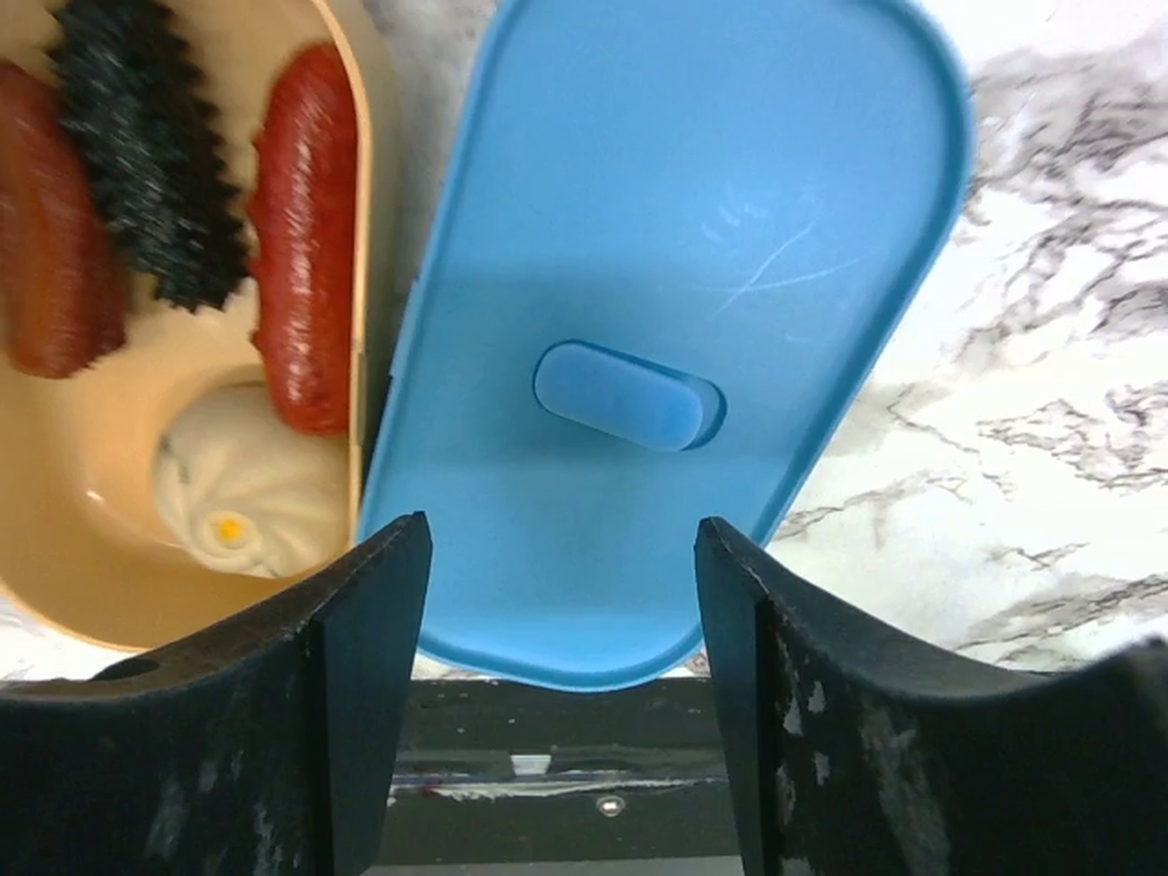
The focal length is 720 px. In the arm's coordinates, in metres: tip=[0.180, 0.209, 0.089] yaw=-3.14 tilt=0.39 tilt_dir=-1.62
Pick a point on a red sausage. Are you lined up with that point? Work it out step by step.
Red sausage: at (302, 208)
Spot straight below the gripper: (563, 466)
Error right in the picture ~ -0.056 m
Error up in the picture ~ 0.060 m
Picture right, in the arm's axes = (cos(yaw), sin(yaw)) = (cos(-3.14), sin(-3.14)) = (-1.000, -0.002)
Picture up, in the arm's axes = (-sin(yaw), cos(yaw)) = (0.002, -1.000)
Move = error right * picture right + error up * picture up = -0.056 * (-1.000, -0.002) + 0.060 * (0.002, -1.000) = (0.056, -0.060) m
Target = tip + move = (0.180, 0.209) + (0.056, -0.060) = (0.236, 0.149) m
Length of the move = sqrt(0.056**2 + (-0.060)**2) = 0.082 m
Lined up (within 0.02 m)? 0.082 >= 0.02, so no
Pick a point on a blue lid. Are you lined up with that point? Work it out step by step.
Blue lid: at (703, 196)
Spot straight below the gripper: (563, 466)
Error right in the picture ~ 0.031 m
Error up in the picture ~ 0.063 m
Picture right, in the arm's axes = (cos(yaw), sin(yaw)) = (cos(-3.14), sin(-3.14)) = (-1.000, -0.002)
Picture up, in the arm's axes = (-sin(yaw), cos(yaw)) = (0.002, -1.000)
Move = error right * picture right + error up * picture up = 0.031 * (-1.000, -0.002) + 0.063 * (0.002, -1.000) = (-0.031, -0.063) m
Target = tip + move = (0.180, 0.209) + (-0.031, -0.063) = (0.149, 0.146) m
Length of the move = sqrt((-0.031)**2 + (-0.063)**2) = 0.070 m
Lined up (within 0.02 m)? 0.070 >= 0.02, so no
